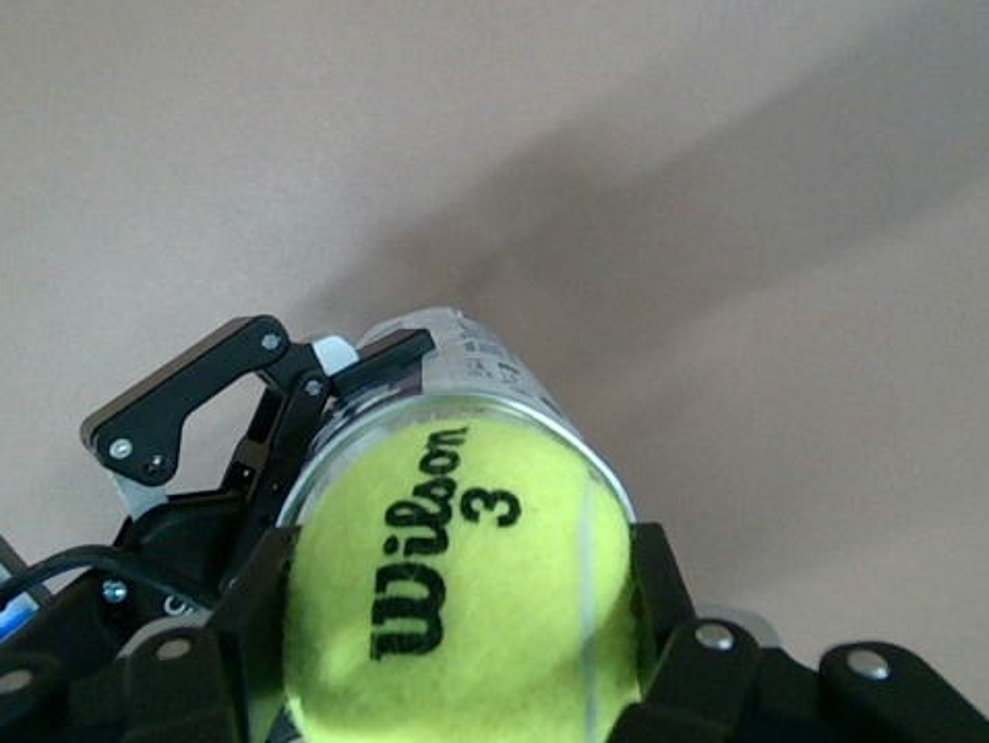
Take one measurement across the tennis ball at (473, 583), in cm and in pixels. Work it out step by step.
Physical size ≈ 5.7 cm
Edge pixels: (290, 583), (630, 583)
Size in pixels = 630 − 290 = 340 px
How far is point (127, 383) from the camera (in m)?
0.432
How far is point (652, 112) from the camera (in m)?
0.348
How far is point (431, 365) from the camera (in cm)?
23.4
